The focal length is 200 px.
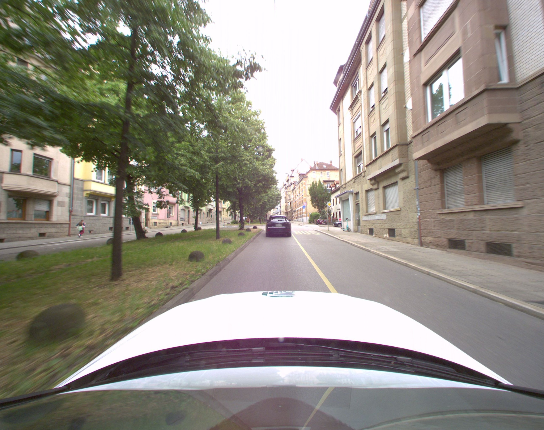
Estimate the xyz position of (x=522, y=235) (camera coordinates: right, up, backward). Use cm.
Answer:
(662, -58, -545)

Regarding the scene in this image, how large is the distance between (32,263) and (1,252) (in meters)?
9.51

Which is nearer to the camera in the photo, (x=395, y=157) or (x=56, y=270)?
(x=56, y=270)

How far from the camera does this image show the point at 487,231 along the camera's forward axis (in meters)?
6.40

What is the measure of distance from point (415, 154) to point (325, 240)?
6739 millimetres

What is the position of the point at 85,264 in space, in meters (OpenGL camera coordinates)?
(-5.23, -1.36, -5.58)

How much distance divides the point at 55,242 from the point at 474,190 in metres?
24.2

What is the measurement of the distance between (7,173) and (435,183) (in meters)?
25.4

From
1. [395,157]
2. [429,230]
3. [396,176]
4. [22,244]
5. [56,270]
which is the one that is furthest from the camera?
[22,244]

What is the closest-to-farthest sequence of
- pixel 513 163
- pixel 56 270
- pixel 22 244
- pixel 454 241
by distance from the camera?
pixel 56 270 < pixel 513 163 < pixel 454 241 < pixel 22 244

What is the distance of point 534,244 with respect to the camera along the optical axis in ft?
17.1

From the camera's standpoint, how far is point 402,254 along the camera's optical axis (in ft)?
24.9

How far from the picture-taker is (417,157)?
27.5 ft

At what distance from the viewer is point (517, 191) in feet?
18.2

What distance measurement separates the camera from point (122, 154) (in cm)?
470

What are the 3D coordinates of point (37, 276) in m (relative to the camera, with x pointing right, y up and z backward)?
(-5.37, -1.39, -4.59)

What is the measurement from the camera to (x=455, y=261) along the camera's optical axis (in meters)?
6.15

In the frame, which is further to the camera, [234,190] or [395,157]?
[234,190]

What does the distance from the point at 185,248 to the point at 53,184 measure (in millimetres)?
16243

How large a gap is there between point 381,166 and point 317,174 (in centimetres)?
4297

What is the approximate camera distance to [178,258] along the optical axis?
6.42m

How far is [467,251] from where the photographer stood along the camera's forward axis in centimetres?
710

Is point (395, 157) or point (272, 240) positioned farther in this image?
point (272, 240)
